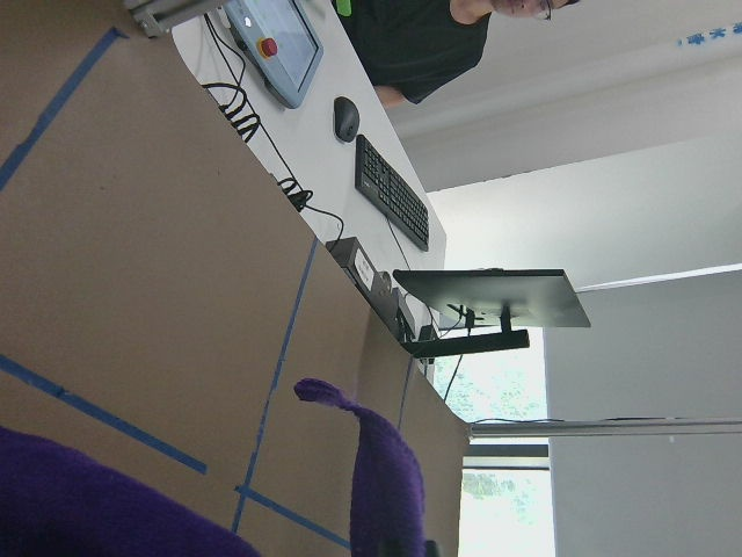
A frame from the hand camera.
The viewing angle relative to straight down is 64 degrees.
